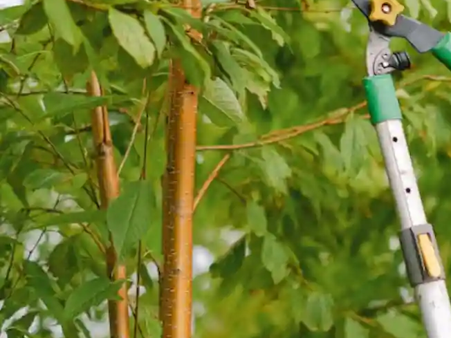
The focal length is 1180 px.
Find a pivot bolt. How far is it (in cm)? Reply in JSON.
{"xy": [384, 8], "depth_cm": 159.4}
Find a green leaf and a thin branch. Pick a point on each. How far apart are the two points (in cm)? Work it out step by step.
Green leaf: pixel (131, 215), depth ≈ 159.6 cm
Thin branch: pixel (106, 200), depth ≈ 191.5 cm
Difference in the image plane ≈ 8.1 cm
Depth difference = 191.5 - 159.6 = 31.9 cm
Straight-line distance = √(difference in the image plane² + depth difference²) = √(8.1² + 31.9²) = 32.9 cm
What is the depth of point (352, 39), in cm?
245.9
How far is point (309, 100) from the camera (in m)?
2.451
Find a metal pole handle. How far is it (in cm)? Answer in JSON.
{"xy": [416, 228], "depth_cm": 149.6}
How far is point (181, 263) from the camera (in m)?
1.785
